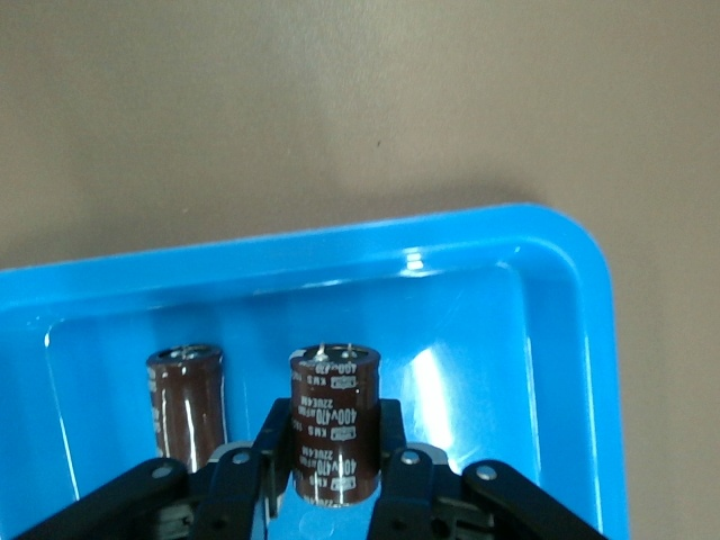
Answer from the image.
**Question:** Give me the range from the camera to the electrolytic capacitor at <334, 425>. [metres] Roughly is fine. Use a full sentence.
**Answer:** From the viewpoint of this photo, the electrolytic capacitor at <334, 425> is 0.13 metres away.

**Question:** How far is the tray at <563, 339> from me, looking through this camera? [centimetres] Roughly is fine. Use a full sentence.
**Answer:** The z-distance from the camera to the tray at <563, 339> is 18 centimetres.

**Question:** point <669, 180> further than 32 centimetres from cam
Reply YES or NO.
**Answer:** NO

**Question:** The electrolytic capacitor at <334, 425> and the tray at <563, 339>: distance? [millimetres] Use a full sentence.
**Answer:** A straight line from the electrolytic capacitor at <334, 425> to the tray at <563, 339> would be 106 millimetres long.

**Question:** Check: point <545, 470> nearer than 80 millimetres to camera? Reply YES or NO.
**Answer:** NO

